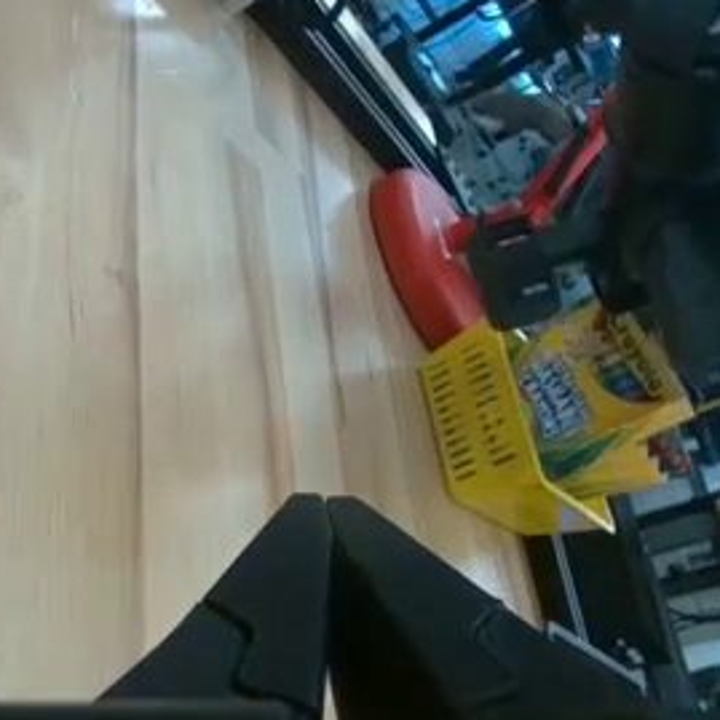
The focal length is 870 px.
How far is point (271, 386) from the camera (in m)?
0.363
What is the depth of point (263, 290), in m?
0.392
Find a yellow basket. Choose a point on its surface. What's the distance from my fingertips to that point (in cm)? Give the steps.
Where the fingertips would meet: pixel (340, 529), depth ≈ 10.9 cm
Yellow basket: pixel (485, 440), depth ≈ 47.9 cm
Ahead = object depth − fingertip depth = 47.9 − 10.9 = 37.0 cm
Right of the fingertips ≈ 11.6 cm
Down from the fingertips ≈ 1.4 cm
Distance = √(ahead² + right² + down²) = √(37.0² + 11.6² + 1.4²) = 38.8 cm
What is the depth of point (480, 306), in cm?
58.9
